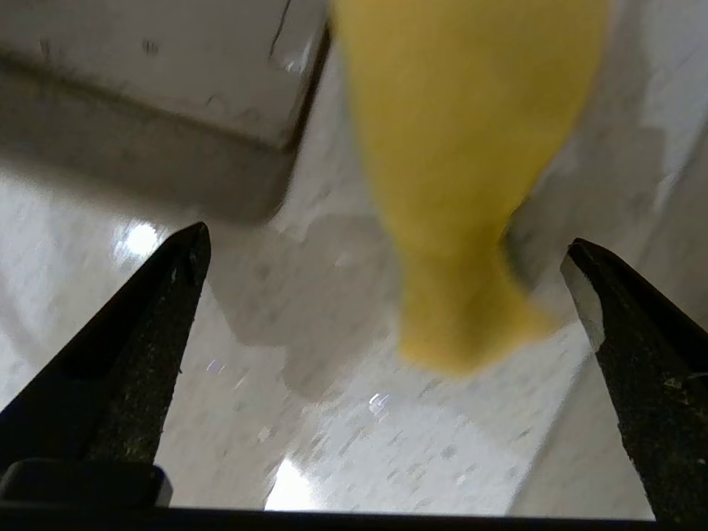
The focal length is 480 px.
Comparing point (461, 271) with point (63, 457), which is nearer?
point (63, 457)

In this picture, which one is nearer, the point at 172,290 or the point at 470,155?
the point at 172,290

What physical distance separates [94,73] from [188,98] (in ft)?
0.087

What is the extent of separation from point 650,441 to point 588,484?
62mm

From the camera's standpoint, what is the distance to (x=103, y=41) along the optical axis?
127 millimetres

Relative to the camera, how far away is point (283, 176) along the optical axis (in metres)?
0.133

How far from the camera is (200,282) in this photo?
4.68 inches

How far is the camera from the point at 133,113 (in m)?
0.132

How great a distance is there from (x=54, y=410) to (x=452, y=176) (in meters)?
0.098

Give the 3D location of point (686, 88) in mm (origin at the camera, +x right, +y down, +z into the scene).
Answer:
(88, -47, 127)

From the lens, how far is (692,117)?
0.128 metres

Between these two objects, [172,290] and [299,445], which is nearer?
[172,290]

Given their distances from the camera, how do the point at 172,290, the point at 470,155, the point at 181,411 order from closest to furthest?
the point at 172,290 < the point at 470,155 < the point at 181,411

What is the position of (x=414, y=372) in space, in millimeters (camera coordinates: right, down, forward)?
(18, 33, 146)

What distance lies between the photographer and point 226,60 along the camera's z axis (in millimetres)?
128

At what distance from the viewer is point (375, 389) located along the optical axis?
147mm

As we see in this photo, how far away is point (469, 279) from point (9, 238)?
128mm

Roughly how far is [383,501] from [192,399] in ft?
0.230

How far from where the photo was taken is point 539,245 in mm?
137

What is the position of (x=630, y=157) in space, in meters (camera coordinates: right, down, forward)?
(0.075, -0.029, 0.130)

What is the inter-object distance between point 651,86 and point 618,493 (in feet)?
0.364

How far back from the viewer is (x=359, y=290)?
0.457 ft

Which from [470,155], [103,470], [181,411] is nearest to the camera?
[103,470]
